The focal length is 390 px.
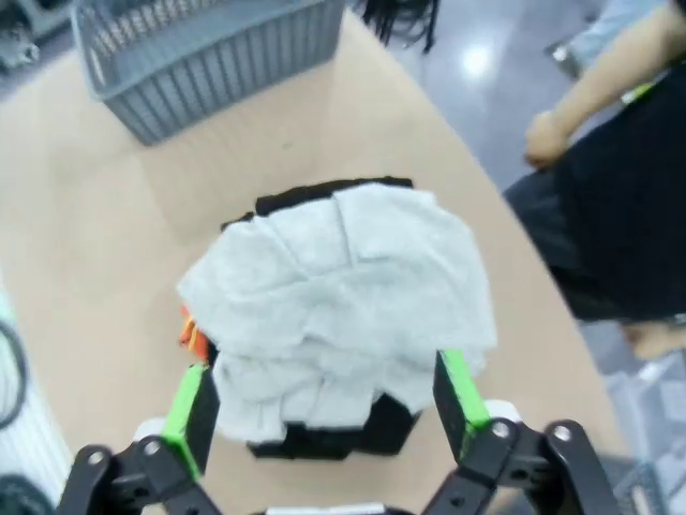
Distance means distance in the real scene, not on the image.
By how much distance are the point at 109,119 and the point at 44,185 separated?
12.5 centimetres

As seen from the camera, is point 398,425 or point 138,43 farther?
point 138,43

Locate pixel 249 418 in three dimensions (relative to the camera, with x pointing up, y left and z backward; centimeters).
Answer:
(-11.7, 7.2, -27.9)

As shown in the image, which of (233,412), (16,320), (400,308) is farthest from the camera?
(16,320)

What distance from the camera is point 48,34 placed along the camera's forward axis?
1444 millimetres

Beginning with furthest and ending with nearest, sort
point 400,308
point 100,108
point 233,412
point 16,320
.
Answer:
point 100,108
point 16,320
point 233,412
point 400,308

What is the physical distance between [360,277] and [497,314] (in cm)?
22.7

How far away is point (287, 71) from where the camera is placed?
17.13 inches

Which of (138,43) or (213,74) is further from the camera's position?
(138,43)

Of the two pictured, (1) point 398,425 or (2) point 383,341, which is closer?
(2) point 383,341

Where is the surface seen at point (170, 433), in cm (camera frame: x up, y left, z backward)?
(-4.6, 4.8, -9.4)

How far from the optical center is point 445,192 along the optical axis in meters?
0.431

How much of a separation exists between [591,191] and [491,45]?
4.896ft

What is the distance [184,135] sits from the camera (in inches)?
16.75

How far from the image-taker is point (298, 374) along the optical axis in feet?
0.860

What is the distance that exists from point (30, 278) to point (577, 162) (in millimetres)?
777

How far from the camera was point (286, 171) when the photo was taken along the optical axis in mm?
423

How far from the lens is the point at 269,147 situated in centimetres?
42.8

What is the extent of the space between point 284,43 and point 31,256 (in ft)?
1.323

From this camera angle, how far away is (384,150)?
17.21 inches

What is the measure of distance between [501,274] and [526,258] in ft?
0.136

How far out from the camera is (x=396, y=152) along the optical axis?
0.437m

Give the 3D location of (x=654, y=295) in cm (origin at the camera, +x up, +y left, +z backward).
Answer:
(-4.1, -44.7, -43.0)
